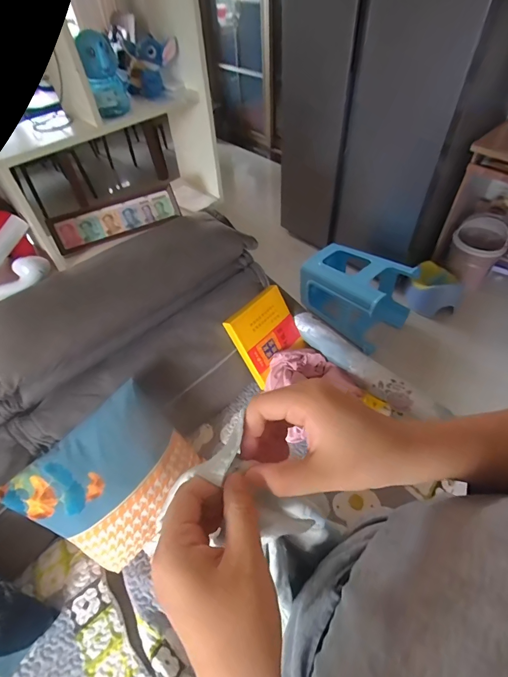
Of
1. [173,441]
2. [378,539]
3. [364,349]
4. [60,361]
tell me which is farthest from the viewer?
[364,349]

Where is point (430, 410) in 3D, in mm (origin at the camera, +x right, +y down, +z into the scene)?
(505, 205, 1007)

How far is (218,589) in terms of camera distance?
7.63 inches

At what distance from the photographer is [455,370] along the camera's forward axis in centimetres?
197.3

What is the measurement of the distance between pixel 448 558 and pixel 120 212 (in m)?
1.194

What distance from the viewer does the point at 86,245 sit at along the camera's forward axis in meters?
1.110

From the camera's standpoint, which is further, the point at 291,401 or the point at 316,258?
the point at 316,258

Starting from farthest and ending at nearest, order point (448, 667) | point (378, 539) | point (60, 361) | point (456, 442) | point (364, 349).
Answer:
point (364, 349) → point (60, 361) → point (378, 539) → point (456, 442) → point (448, 667)

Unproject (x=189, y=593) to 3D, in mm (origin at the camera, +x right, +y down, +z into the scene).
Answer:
(-35, 139, 192)

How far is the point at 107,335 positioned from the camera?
91.1 cm

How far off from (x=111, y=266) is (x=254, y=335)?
1.481ft

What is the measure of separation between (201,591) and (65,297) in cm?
83.0

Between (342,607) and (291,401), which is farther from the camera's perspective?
(342,607)

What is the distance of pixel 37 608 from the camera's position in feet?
2.694

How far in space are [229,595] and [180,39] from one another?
4.381 feet

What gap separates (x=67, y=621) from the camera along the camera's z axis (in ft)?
2.717

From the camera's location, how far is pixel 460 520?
0.778 ft

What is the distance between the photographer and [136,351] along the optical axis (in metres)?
0.950

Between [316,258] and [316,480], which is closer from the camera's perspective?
[316,480]

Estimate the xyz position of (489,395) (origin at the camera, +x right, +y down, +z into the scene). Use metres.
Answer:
(1.252, 0.304, 1.875)

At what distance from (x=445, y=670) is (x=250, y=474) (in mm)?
136

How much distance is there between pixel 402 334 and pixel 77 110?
1893 mm

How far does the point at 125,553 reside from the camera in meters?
0.875
